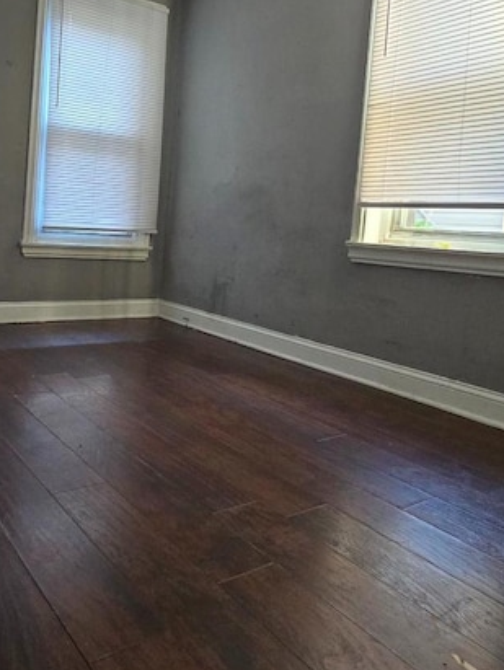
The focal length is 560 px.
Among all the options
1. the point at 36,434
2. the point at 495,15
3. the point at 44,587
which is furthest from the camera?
the point at 495,15

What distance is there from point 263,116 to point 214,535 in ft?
8.29

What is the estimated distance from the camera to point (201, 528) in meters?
1.32

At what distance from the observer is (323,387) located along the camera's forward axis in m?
2.64

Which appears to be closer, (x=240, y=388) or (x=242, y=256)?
(x=240, y=388)

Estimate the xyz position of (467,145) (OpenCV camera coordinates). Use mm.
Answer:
(837, -769, 2292)

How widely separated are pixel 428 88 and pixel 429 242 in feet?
2.14

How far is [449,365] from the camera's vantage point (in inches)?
96.4

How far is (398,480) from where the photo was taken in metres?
1.75

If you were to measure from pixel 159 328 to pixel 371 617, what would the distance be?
8.92 ft

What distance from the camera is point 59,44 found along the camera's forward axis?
3105mm

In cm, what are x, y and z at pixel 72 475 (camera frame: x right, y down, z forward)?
(-48, 36, 149)

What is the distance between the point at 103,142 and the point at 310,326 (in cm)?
181

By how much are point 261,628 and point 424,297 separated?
1755 millimetres

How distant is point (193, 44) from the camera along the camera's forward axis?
3583 millimetres

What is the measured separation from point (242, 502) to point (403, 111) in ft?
6.13

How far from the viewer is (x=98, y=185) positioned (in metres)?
3.49

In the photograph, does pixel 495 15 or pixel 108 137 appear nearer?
pixel 495 15

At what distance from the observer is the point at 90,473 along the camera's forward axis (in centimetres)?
151

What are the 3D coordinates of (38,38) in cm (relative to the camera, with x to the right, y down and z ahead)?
(-129, -181, 302)

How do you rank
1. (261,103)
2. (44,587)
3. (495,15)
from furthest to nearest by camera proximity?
(261,103), (495,15), (44,587)

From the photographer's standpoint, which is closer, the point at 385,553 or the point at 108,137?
the point at 385,553

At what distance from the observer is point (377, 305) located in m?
2.68
